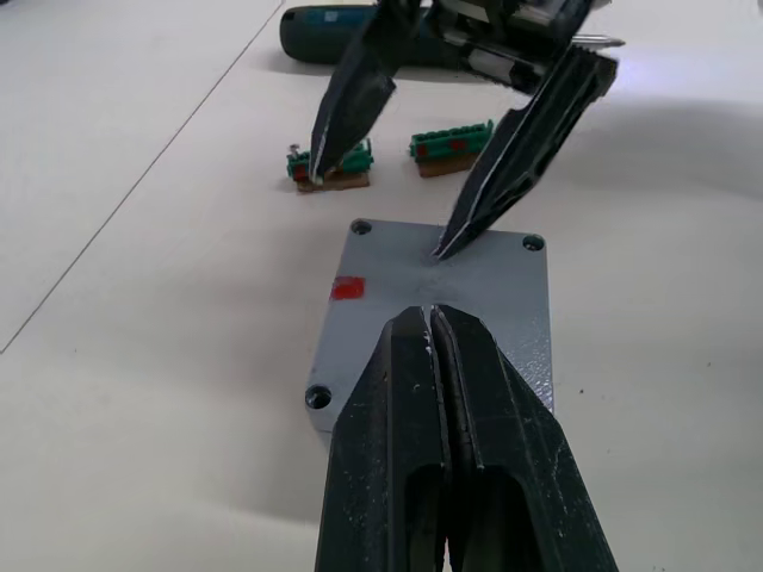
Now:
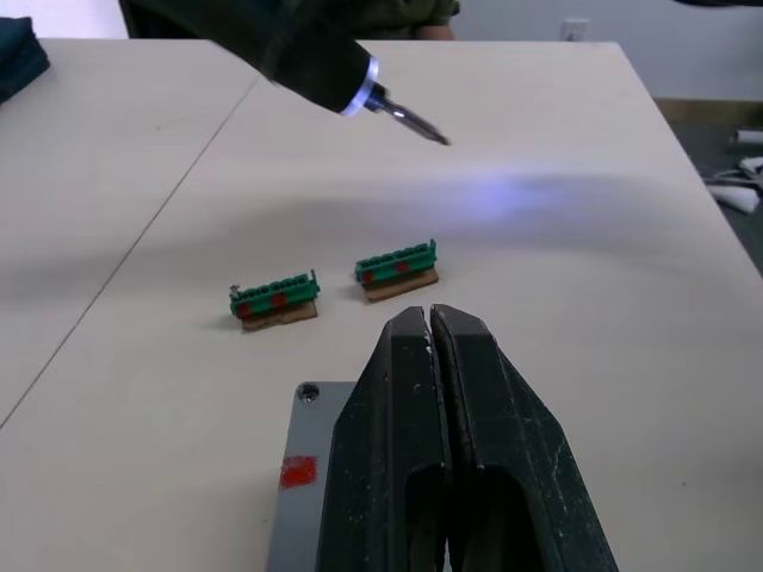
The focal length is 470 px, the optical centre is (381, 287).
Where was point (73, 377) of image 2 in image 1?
[142, 219]
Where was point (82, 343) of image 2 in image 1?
[149, 191]
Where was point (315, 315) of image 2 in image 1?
[367, 184]
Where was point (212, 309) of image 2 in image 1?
[270, 170]
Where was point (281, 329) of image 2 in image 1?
[334, 194]
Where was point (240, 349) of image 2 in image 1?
[294, 209]
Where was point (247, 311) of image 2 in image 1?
[302, 173]
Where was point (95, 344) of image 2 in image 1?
[161, 193]
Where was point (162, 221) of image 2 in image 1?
[223, 86]
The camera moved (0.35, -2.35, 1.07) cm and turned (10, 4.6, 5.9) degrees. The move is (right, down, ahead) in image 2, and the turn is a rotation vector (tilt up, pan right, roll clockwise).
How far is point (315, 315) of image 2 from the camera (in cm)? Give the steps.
Match in image 1: (367, 184)
Lens distortion: small
With the camera's turn undone = (367, 184) rotated by (-10, -4.6, -5.9) degrees = (324, 271)
Shift in y = 271 - 315 = -44 px
Pixels from centre = 271 - 287 = -16 px
Depth = (focal length × move down - pixels from centre × move ahead) / shift = (470 × (-2.35) - (-16) × 1.07) / (-44) = (-1104.5 - (-17.12)) / (-44) = -1087.38 / (-44) = 24.7 cm
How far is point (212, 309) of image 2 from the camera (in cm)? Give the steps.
Match in image 1: (270, 170)
Lens distortion: small
With the camera's turn undone = (270, 170) rotated by (-10, -4.6, -5.9) degrees = (225, 266)
Shift in y = 266 - 309 = -43 px
Pixels from centre = 266 - 287 = -21 px
Depth = (focal length × move down - pixels from centre × move ahead) / shift = (470 × (-2.35) - (-21) × 1.07) / (-43) = (-1104.5 - (-22.47)) / (-43) = -1082.03 / (-43) = 25.2 cm
